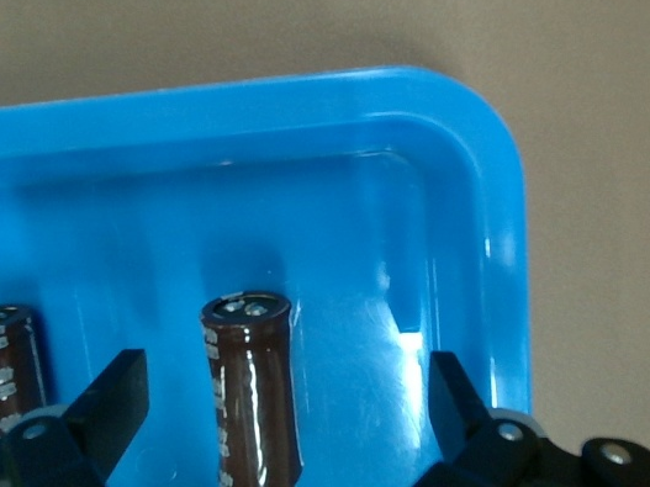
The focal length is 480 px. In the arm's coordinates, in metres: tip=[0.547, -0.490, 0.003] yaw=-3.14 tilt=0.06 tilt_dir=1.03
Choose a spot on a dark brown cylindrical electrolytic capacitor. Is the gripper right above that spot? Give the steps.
Dark brown cylindrical electrolytic capacitor: pixel (252, 382)
Where the gripper would land: (288, 377)
Error right in the picture ≈ -0.009 m
Error up in the picture ≈ 0.010 m
Picture right, in the arm's axes = (cos(yaw), sin(yaw)) = (cos(-3.14), sin(-3.14)) = (-1.000, -0.002)
Picture up, in the arm's axes = (-sin(yaw), cos(yaw)) = (0.002, -1.000)
Move = error right × picture right + error up × picture up = -0.009 × (-1.000, -0.002) + 0.010 × (0.002, -1.000) = (0.009, -0.010) m
Goal = tip + move = (0.547, -0.490) + (0.009, -0.010) = (0.556, -0.500) m
Distance to move = √(0.009² + (-0.010)²) = 0.013 m
Lined up (within 0.02 m)? 0.013 < 0.02, so yes
